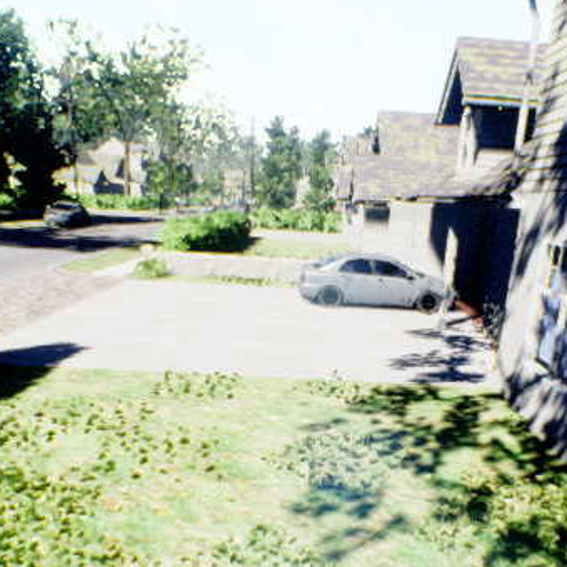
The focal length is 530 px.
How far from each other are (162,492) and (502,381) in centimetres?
630

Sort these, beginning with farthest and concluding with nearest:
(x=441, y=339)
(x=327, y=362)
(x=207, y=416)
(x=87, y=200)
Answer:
(x=87, y=200) → (x=441, y=339) → (x=327, y=362) → (x=207, y=416)

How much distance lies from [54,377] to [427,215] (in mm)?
20119

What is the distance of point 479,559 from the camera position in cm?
461

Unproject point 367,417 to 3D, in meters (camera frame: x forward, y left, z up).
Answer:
(8.00, -1.33, -2.11)

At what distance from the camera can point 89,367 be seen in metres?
9.99

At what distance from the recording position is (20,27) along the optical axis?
4512 cm

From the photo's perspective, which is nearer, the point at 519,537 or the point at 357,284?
the point at 519,537

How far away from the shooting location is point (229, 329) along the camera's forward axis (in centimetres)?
1324

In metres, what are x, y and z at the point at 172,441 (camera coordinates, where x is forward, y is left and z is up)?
(7.08, 1.46, -2.14)

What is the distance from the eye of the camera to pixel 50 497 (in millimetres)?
5627

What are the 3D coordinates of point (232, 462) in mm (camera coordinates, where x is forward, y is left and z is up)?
(6490, 622, -2257)

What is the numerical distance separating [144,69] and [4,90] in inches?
1180

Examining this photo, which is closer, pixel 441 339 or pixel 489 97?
pixel 489 97

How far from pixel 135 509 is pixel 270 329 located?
320 inches

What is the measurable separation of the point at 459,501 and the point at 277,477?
7.03 feet

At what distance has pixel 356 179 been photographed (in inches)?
1055

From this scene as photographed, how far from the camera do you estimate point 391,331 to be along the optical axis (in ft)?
45.0

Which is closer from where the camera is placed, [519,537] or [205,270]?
[519,537]

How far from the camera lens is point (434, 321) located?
15153 mm

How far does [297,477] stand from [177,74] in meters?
73.5

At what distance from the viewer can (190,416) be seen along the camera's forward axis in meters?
7.92

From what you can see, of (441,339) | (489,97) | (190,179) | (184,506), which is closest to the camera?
(184,506)
